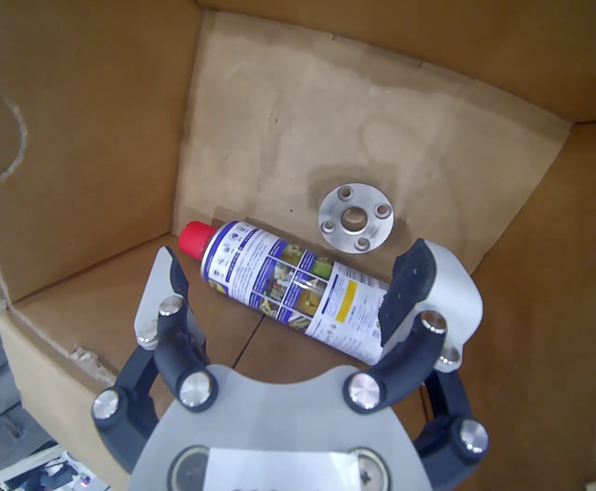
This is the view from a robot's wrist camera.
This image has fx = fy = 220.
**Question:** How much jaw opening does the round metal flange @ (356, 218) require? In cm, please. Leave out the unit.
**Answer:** 5.5

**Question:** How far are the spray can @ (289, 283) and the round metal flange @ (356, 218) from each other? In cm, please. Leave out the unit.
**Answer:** 7.1

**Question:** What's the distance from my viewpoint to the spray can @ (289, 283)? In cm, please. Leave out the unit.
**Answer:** 16.1

